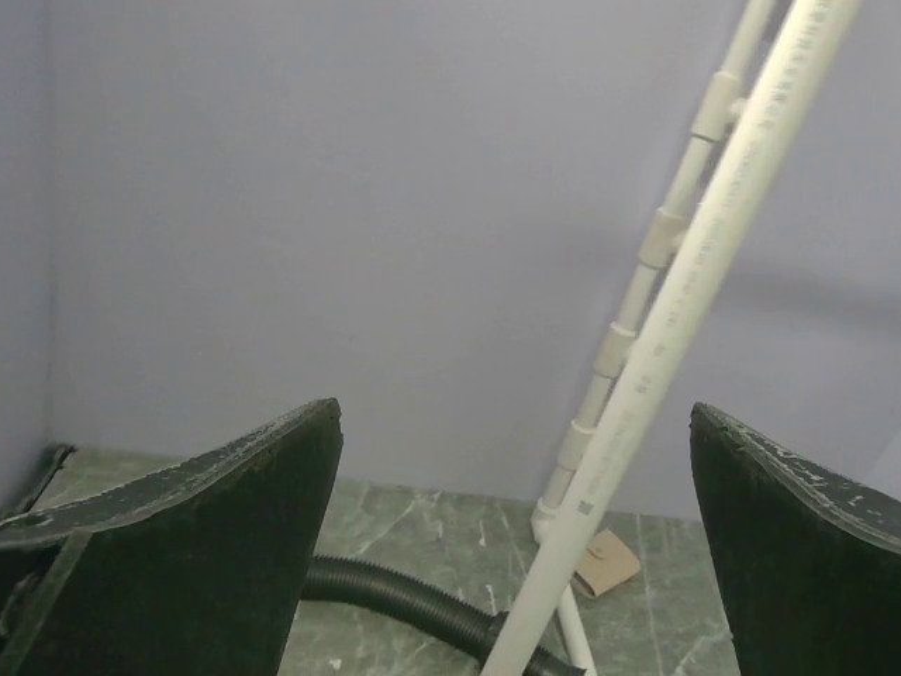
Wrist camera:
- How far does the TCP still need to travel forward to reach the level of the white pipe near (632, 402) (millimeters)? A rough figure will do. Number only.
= 96
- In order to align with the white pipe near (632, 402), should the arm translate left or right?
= right
